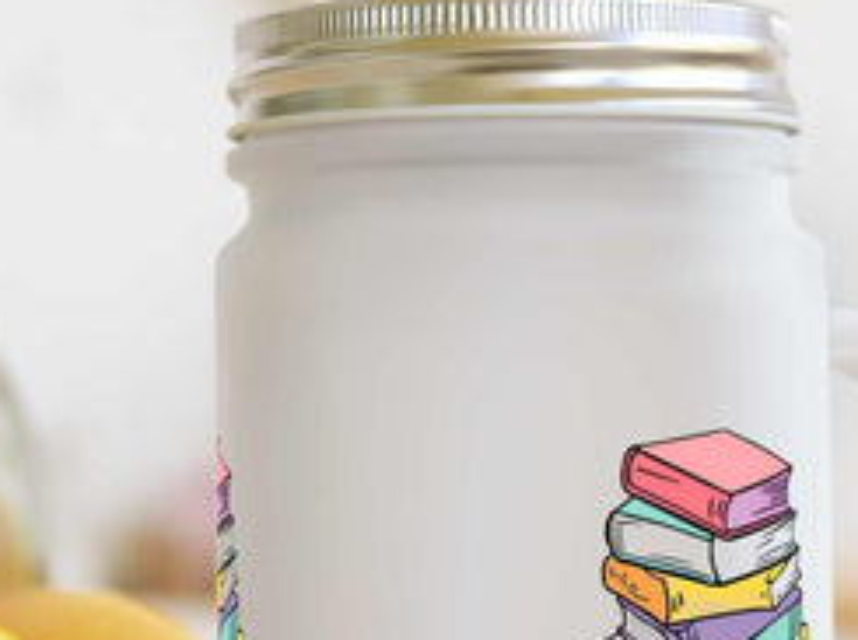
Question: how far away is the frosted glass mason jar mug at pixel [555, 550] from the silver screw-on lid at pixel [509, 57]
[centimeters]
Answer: 6.2 cm

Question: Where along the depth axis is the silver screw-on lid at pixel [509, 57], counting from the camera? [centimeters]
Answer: 52.3 cm

